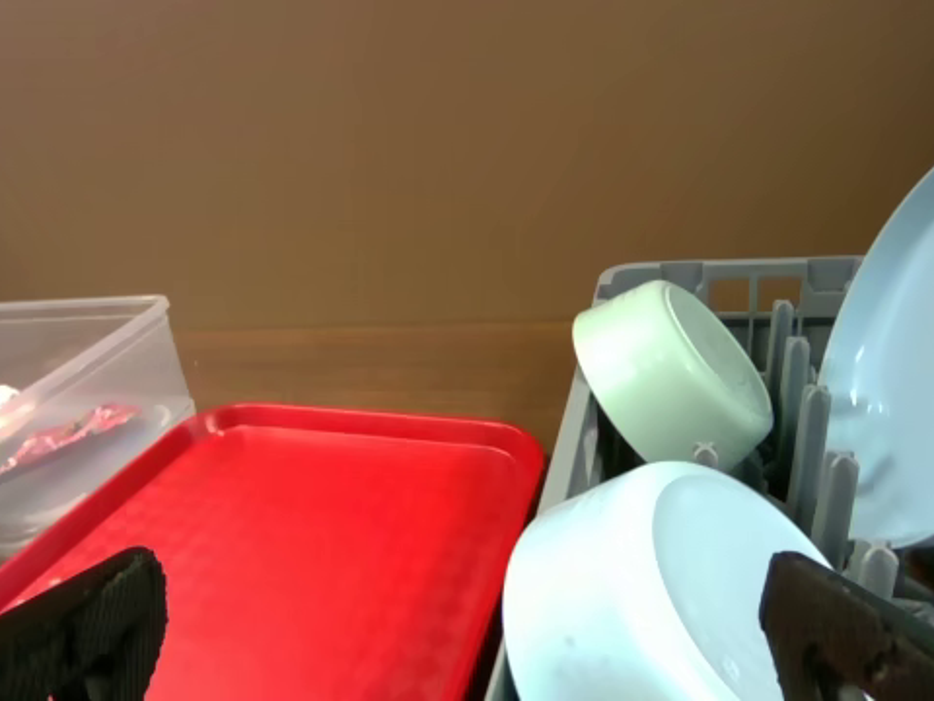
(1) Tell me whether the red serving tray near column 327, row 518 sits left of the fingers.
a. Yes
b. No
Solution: a
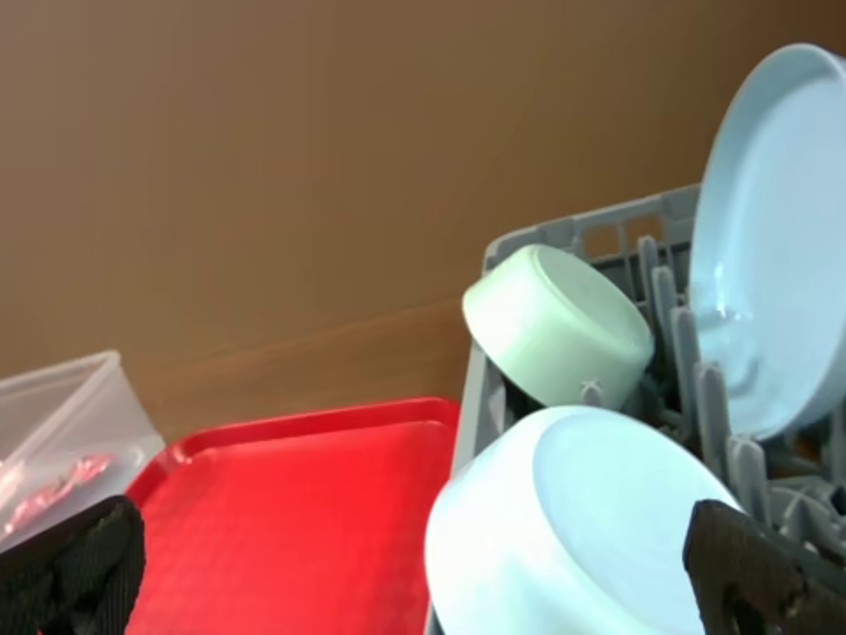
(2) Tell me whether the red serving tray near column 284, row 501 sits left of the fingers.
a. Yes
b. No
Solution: a
